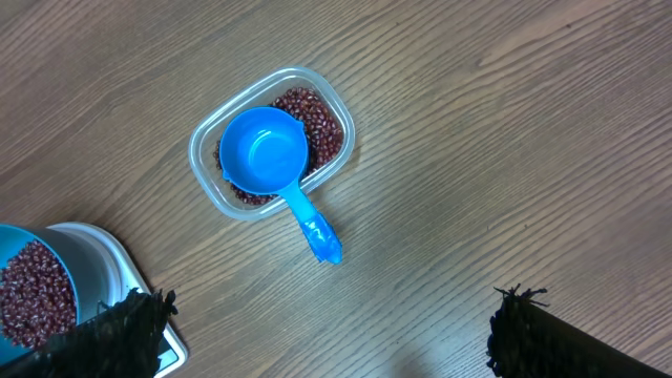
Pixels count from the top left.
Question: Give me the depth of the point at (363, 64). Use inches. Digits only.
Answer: 16

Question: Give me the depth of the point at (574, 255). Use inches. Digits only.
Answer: 15

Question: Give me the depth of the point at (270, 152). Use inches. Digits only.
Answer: 15

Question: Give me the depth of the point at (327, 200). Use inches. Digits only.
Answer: 16

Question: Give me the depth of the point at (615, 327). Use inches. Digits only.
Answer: 15

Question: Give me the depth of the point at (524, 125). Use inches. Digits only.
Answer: 16

